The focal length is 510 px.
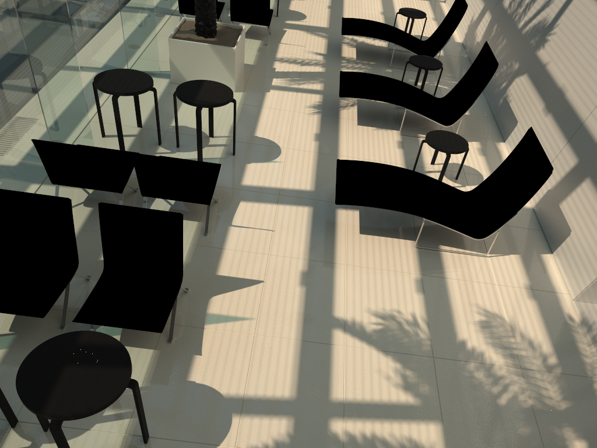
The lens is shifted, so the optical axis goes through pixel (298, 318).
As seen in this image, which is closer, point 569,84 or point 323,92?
point 569,84

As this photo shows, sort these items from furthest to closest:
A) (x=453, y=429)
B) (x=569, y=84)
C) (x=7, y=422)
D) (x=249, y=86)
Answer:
(x=249, y=86) → (x=569, y=84) → (x=453, y=429) → (x=7, y=422)

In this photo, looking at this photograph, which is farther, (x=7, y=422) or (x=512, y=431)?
(x=512, y=431)

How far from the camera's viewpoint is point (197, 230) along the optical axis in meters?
5.52

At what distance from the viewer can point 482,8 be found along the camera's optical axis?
33.4ft

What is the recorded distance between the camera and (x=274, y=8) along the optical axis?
430 inches

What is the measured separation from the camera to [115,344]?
3.39 meters

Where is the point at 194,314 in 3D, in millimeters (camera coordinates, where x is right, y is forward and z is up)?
(-959, 4684, 42)

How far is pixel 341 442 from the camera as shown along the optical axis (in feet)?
12.9

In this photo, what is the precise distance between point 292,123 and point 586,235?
167 inches

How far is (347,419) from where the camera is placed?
13.4 ft

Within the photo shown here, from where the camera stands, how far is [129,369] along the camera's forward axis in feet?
10.7

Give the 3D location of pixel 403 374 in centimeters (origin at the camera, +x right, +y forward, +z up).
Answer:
(92, 447, -49)

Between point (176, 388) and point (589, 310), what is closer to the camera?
point (176, 388)

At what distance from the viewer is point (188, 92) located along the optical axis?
6.03m

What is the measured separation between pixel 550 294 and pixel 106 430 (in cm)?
458

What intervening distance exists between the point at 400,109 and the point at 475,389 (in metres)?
5.43

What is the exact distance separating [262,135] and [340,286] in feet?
10.2

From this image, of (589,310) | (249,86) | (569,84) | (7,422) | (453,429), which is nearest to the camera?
(7,422)

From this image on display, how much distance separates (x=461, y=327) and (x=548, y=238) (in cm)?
209

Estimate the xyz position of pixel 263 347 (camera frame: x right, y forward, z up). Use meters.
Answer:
(-0.31, 4.50, -0.26)

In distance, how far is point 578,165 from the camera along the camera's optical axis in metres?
5.93

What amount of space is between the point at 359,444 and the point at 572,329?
8.83ft
